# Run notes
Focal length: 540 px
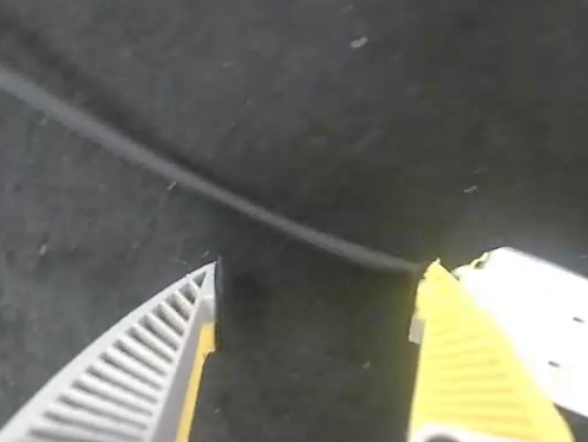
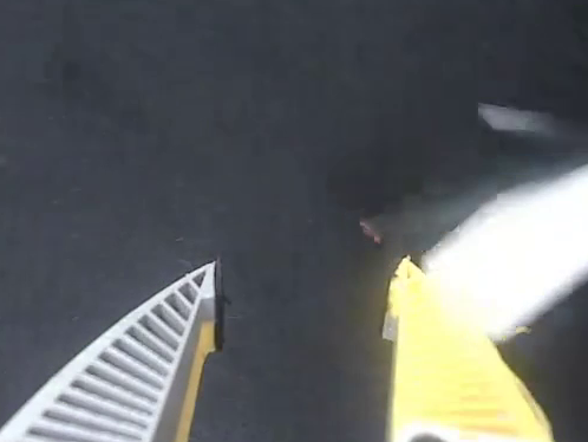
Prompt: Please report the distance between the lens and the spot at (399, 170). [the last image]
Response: approx. 15.6 cm

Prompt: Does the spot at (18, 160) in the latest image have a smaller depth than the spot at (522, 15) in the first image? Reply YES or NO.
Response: NO

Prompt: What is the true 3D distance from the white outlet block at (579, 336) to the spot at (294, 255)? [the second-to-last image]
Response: approx. 7.7 cm

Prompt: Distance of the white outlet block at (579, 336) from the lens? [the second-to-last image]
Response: approx. 14.4 cm

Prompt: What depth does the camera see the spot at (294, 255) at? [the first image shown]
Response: approx. 13.5 cm

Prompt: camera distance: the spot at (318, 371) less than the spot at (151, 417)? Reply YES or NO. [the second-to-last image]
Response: NO

